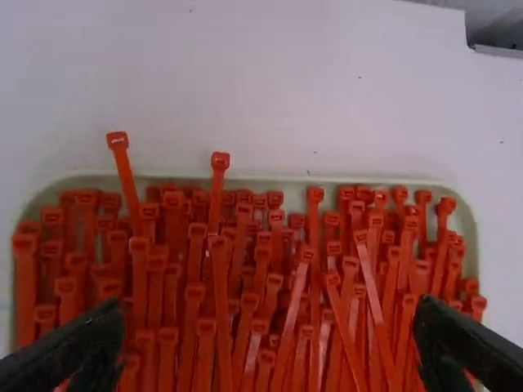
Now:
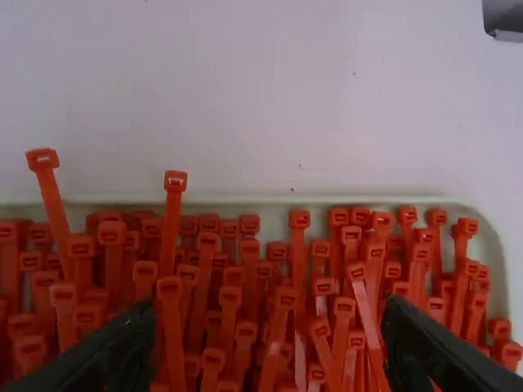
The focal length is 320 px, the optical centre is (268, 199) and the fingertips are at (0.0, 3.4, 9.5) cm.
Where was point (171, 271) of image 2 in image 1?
[217, 232]
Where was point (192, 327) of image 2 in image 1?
[232, 277]
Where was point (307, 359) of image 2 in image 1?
[321, 305]
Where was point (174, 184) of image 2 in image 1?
[219, 162]
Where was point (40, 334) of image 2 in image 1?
[115, 278]
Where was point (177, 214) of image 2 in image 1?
[222, 187]
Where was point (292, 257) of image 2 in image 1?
[309, 225]
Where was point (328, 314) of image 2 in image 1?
[338, 268]
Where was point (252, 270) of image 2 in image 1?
[277, 235]
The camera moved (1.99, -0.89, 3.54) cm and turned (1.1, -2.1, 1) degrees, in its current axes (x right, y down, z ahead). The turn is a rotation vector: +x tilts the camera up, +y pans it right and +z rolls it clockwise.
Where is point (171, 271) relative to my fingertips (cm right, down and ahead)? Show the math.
Same point in image 1: (217, 232)
Lens distortion: small
With the camera's turn undone = (217, 232) rotated by (-1.1, 2.1, -1) degrees = (229, 239)
Shift in x = 229 − 171 = 58 px
Pixels from centre = 229 − 268 = -39 px
Depth = (focal length × move right − pixels from centre × move ahead) ÷ shift = (320 × 1.99 − (-39) × 3.54) ÷ 58 = (636.8 − (-138.06)) ÷ 58 = 774.86 ÷ 58 = 13.4 cm
Right of the camera = (x − centre x) × depth ÷ focal length = (171 − 268) × 13.4 ÷ 320 = -4.1 cm
Down from the camera = (y − centre y) × depth ÷ focal length = (271 − 199) × 13.4 ÷ 320 = 3.0 cm
Offset = (right, down, depth) − fingertips = (-4.1, 3.0, 13.4) − (0.0, 3.4, 9.5) = (-4.1, -0.4, 3.9) cm
Between the fingers? no
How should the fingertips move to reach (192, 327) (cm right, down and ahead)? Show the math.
Same point in image 1: (232, 277)
Lens distortion: small
With the camera's turn undone = (232, 277) rotated by (-1.1, 2.1, -1) degrees = (245, 284)
Shift in x = 245 − 192 = 53 px
Pixels from centre = 245 − 268 = -23 px
Depth = (focal length × move right − pixels from centre × move ahead) ÷ shift = (320 × 1.99 − (-23) × 3.54) ÷ 53 = (636.8 − (-81.42)) ÷ 53 = 718.22 ÷ 53 = 13.6 cm
Right of the camera = (x − centre x) × depth ÷ focal length = (192 − 268) × 13.6 ÷ 320 = -3.2 cm
Down from the camera = (y − centre y) × depth ÷ focal length = (327 − 199) × 13.6 ÷ 320 = 5.4 cm
Offset = (right, down, depth) − fingertips = (-3.2, 5.4, 13.6) − (0.0, 3.4, 9.5) = (-3.2, 2.0, 4.1) cm
Between the fingers? no
